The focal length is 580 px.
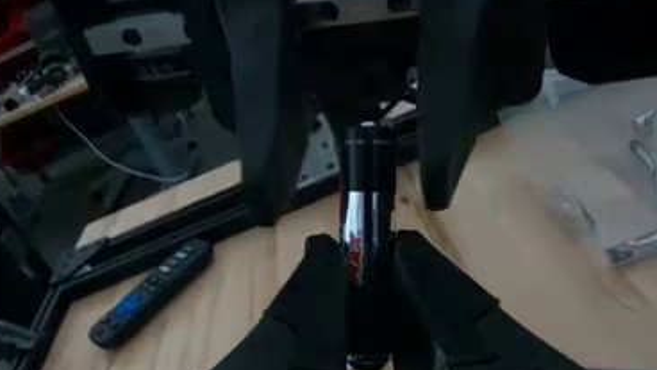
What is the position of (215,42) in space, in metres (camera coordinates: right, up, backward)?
(-0.031, 0.039, -0.155)

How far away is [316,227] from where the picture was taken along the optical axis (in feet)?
1.797

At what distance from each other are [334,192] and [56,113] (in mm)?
2471

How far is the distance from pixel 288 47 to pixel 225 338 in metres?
0.374

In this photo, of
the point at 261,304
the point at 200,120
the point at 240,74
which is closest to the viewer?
the point at 240,74

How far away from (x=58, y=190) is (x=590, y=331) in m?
3.756

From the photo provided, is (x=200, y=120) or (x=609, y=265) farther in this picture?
(x=200, y=120)

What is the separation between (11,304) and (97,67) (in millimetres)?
2386

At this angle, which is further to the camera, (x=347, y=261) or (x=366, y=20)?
(x=366, y=20)

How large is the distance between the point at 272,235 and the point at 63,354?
0.227m

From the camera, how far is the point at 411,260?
92mm

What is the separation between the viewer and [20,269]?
2.156 meters

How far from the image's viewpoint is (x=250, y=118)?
0.112 metres

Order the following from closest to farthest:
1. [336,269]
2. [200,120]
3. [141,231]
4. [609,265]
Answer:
[336,269], [609,265], [141,231], [200,120]

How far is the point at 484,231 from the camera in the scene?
452 millimetres

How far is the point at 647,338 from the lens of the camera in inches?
12.88

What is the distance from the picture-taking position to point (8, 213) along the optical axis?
223.3 cm

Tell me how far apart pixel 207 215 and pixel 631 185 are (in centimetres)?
40.5

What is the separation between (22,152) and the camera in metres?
3.183

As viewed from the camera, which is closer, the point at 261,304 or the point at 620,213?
the point at 620,213

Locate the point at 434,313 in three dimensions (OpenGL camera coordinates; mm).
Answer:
(13, -16, -74)

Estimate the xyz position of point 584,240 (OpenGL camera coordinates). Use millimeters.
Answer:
(174, -37, -406)

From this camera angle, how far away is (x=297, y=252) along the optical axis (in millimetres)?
528
